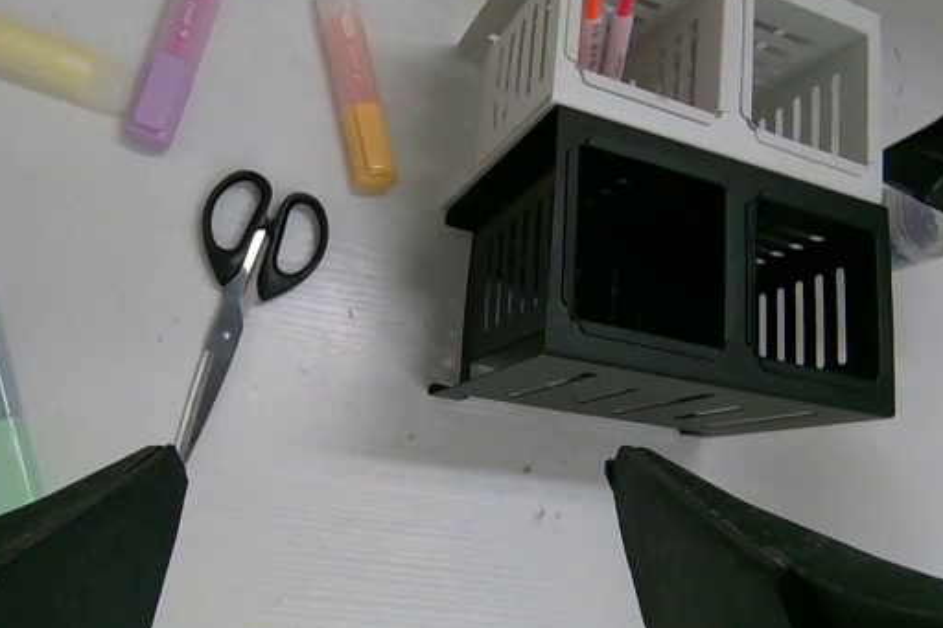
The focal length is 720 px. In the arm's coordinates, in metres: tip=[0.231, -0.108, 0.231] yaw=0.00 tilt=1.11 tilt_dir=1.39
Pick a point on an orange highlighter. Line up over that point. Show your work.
Orange highlighter: pixel (336, 2)
Spot straight below the gripper: (262, 496)
Error right in the picture: about 0.028 m
Error up in the picture: about 0.272 m
Picture right, in the arm's axes = (cos(yaw), sin(yaw)) = (cos(0.00), sin(0.00)) = (1.000, 0.000)
Picture up, in the arm's axes = (-sin(yaw), cos(yaw)) = (0.000, 1.000)
Move = error right * picture right + error up * picture up = 0.028 * (1.000, 0.000) + 0.272 * (0.000, 1.000) = (0.028, 0.272) m
Target = tip + move = (0.231, -0.108) + (0.028, 0.272) = (0.259, 0.164) m
Distance to move = sqrt(0.028^2 + 0.272^2) = 0.273 m
Lined up to begin with (within 0.02 m)? 0.273 >= 0.02, so no
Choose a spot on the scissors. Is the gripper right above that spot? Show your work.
Scissors: pixel (258, 251)
Spot straight below the gripper: (262, 496)
Error right in the picture: about -0.008 m
Error up in the picture: about 0.123 m
Picture right, in the arm's axes = (cos(yaw), sin(yaw)) = (cos(0.00), sin(0.00)) = (1.000, 0.000)
Picture up, in the arm's axes = (-sin(yaw), cos(yaw)) = (0.000, 1.000)
Move = error right * picture right + error up * picture up = -0.008 * (1.000, 0.000) + 0.123 * (0.000, 1.000) = (-0.008, 0.123) m
Target = tip + move = (0.231, -0.108) + (-0.008, 0.123) = (0.223, 0.015) m
Distance to move = sqrt((-0.008)^2 + 0.123^2) = 0.123 m
Lined up (within 0.02 m)? 0.123 >= 0.02, so no
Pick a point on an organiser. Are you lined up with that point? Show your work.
Organiser: pixel (711, 59)
Spot straight below the gripper: (262, 496)
Error right in the picture: about 0.183 m
Error up in the picture: about 0.198 m
Picture right, in the arm's axes = (cos(yaw), sin(yaw)) = (cos(0.00), sin(0.00)) = (1.000, 0.000)
Picture up, in the arm's axes = (-sin(yaw), cos(yaw)) = (0.000, 1.000)
Move = error right * picture right + error up * picture up = 0.183 * (1.000, 0.000) + 0.198 * (0.000, 1.000) = (0.183, 0.198) m
Target = tip + move = (0.231, -0.108) + (0.183, 0.198) = (0.414, 0.090) m
Distance to move = sqrt(0.183^2 + 0.198^2) = 0.270 m
Lined up (within 0.02 m)? 0.270 >= 0.02, so no
